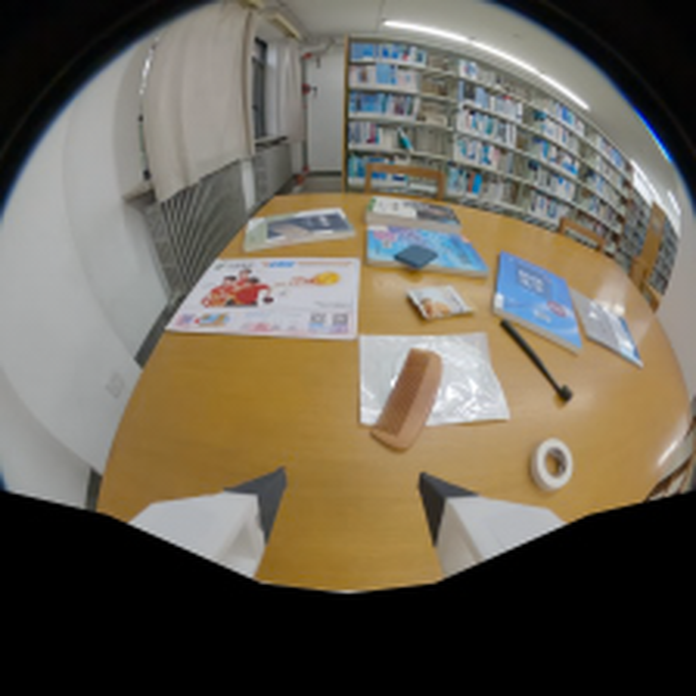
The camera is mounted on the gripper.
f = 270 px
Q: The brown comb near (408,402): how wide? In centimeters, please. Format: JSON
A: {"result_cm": 4.6}
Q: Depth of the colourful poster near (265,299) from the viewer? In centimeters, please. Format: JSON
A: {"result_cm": 42.6}
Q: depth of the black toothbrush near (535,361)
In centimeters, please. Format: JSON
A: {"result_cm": 33.8}
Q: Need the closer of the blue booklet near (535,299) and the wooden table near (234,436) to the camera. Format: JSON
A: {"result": "wooden table"}
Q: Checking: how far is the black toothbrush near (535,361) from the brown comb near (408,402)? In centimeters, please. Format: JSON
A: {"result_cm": 22.4}
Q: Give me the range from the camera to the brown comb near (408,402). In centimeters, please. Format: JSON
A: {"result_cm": 29.5}
